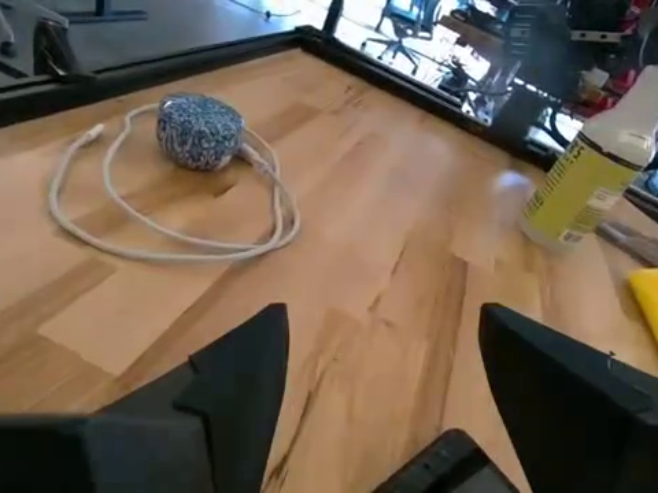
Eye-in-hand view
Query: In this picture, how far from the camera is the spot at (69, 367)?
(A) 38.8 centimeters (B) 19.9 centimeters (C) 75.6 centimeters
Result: (B)
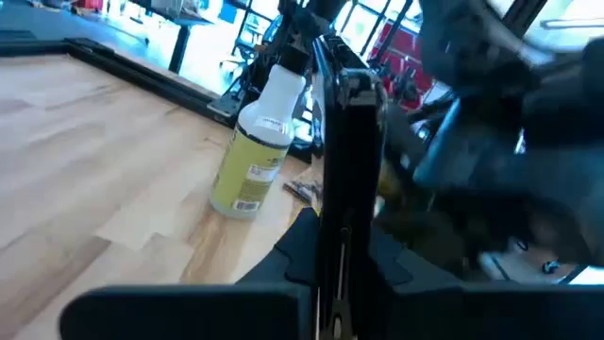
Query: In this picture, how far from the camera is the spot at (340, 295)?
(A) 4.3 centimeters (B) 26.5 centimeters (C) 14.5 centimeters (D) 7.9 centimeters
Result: (D)
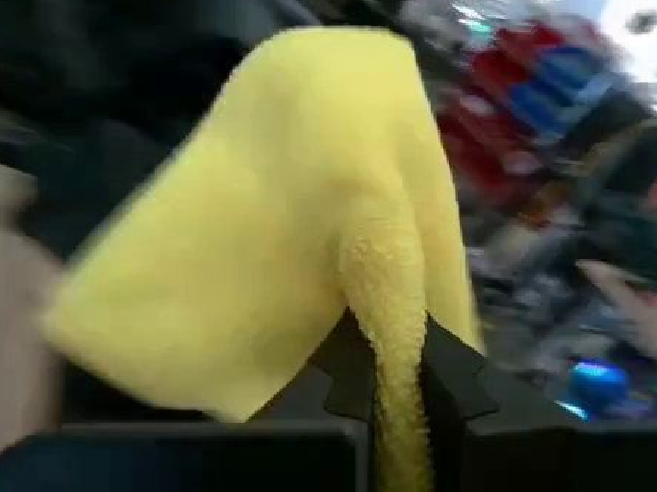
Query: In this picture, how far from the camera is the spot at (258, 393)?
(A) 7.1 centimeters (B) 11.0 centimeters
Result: (B)
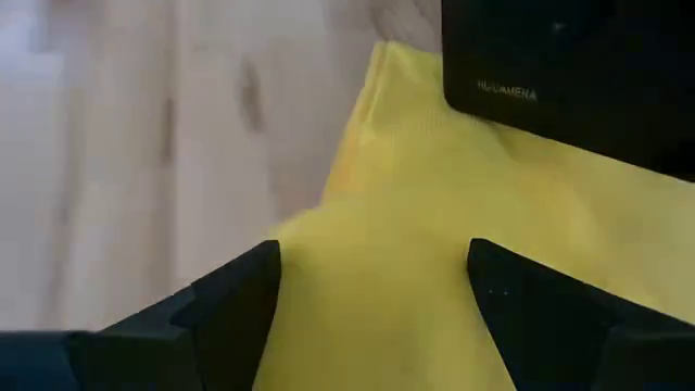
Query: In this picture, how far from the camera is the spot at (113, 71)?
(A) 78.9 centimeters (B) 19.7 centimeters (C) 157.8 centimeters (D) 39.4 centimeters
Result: (B)
